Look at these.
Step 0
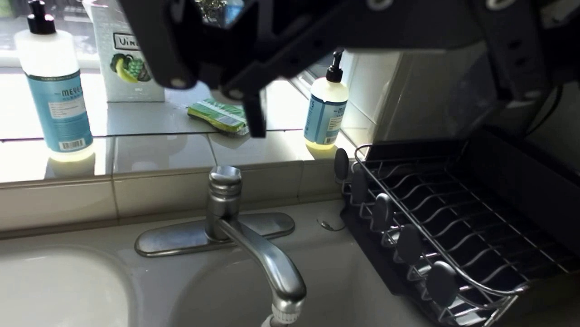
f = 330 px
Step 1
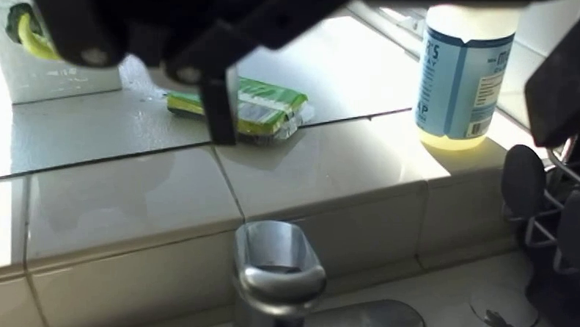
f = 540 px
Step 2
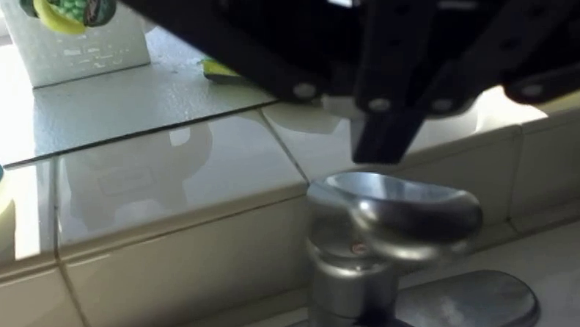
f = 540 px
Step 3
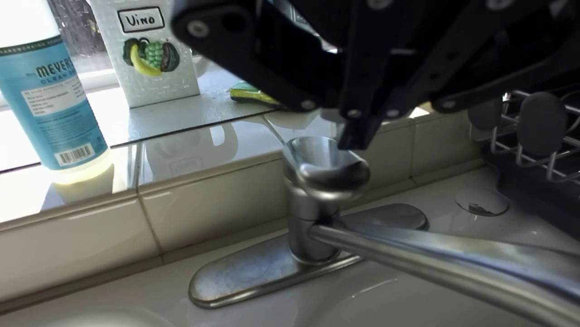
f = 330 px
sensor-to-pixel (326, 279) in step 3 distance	11.0 in
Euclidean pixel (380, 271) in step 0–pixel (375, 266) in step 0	0.4 in
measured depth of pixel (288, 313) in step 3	10.2 in
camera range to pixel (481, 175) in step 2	13.5 in
